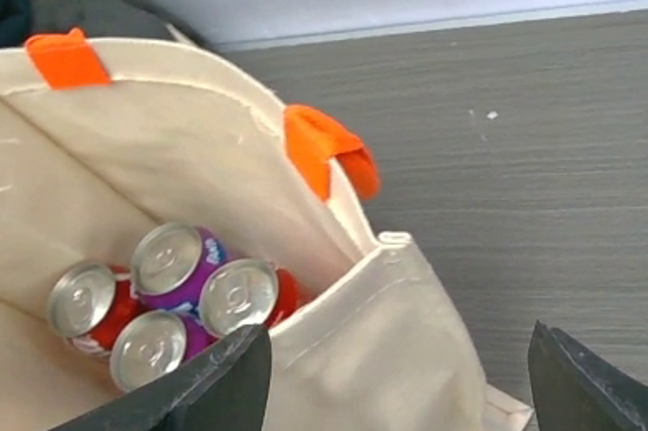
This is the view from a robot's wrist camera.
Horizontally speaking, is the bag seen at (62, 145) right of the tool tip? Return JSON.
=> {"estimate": false}
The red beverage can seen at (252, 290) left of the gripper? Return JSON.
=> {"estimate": true}
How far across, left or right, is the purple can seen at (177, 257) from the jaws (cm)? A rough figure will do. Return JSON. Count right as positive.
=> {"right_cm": -15}
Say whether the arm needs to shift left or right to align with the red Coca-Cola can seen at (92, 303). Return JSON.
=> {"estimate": "left"}
